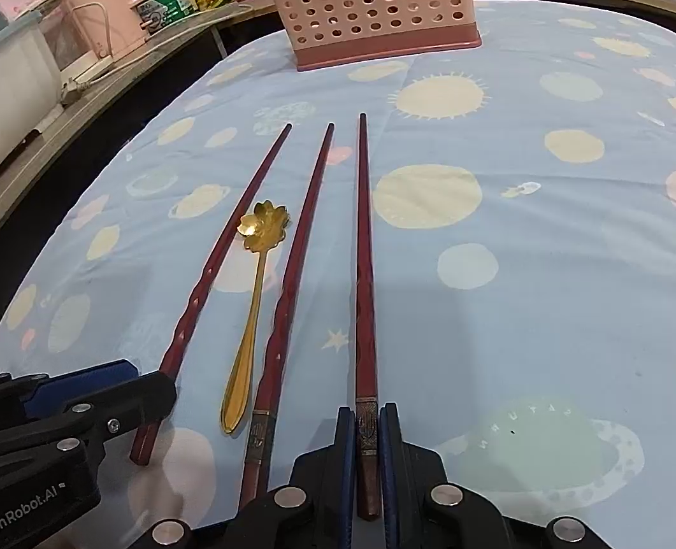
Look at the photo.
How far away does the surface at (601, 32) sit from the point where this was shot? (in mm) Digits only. 304
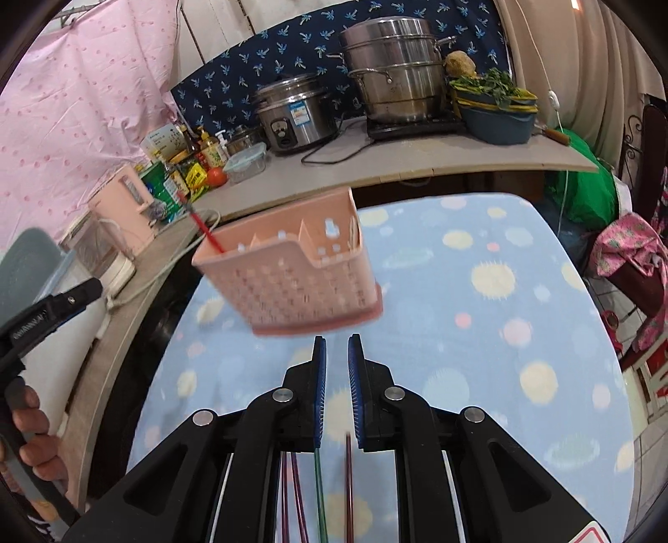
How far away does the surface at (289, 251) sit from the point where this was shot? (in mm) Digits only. 233
